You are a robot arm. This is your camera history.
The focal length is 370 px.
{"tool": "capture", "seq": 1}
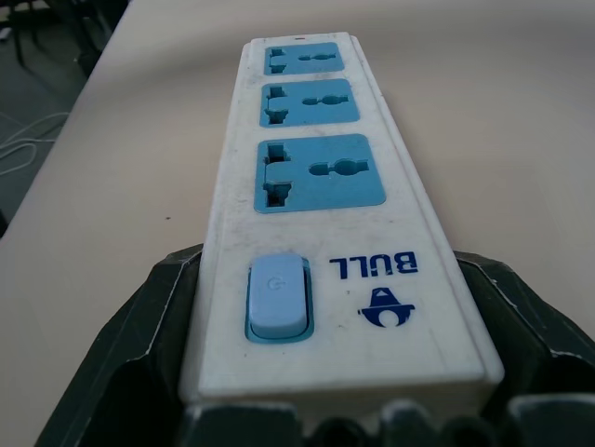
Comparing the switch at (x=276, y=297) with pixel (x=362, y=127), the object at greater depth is pixel (x=362, y=127).
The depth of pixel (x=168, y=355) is 0.061 m.
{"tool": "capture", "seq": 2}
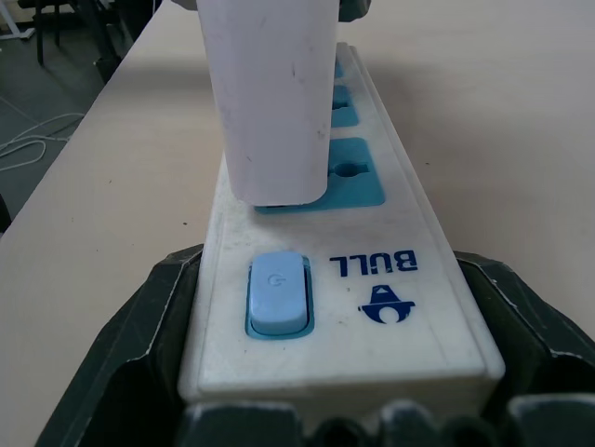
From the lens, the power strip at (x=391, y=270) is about 0.072 m away.
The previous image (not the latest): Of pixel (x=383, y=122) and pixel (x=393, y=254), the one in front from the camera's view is pixel (x=393, y=254).
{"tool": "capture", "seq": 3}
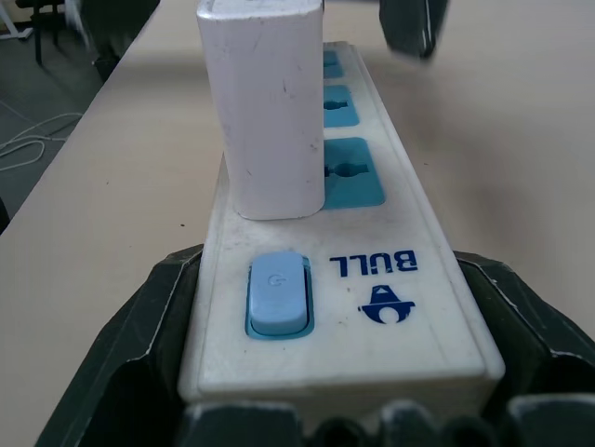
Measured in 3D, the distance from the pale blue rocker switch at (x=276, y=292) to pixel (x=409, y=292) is 0.025 m.
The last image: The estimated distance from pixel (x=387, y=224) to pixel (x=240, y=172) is 0.034 m.
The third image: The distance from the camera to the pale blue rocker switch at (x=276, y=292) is 0.067 m.
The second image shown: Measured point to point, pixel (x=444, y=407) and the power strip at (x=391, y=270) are 0.025 m apart.
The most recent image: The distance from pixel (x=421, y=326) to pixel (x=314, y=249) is 0.025 m.
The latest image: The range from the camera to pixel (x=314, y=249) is 0.077 m.
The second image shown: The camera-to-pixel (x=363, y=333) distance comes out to 0.064 m.
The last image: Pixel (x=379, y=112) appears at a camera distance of 0.122 m.
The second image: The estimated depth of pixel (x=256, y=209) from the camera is 0.086 m.
